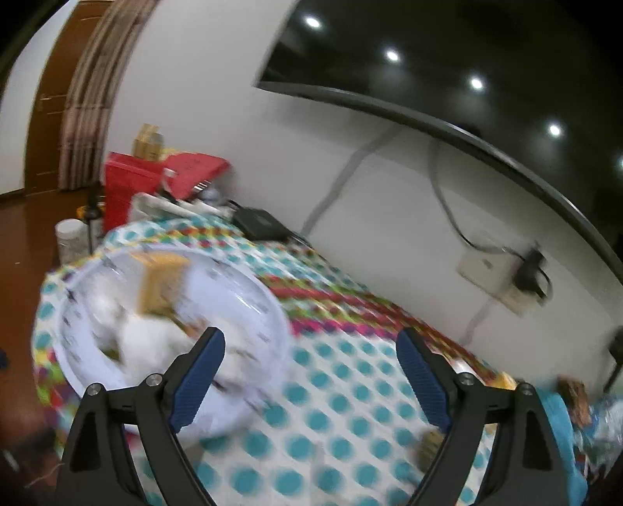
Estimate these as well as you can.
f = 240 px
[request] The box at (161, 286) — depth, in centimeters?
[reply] 19.0
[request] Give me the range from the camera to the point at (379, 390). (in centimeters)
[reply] 24.0
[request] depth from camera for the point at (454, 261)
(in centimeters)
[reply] 37.5
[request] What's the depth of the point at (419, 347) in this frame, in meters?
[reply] 0.087
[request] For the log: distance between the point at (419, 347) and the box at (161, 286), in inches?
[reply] 8.2
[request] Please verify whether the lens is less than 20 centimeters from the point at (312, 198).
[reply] nope
